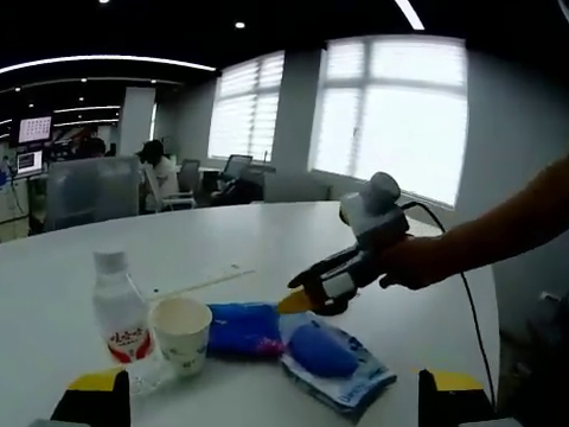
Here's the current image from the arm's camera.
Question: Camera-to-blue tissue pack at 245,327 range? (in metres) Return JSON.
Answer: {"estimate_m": 0.323}

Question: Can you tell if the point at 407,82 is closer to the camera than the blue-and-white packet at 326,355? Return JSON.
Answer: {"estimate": false}

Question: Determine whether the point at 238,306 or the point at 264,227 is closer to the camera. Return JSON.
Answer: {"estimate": "point at 238,306"}

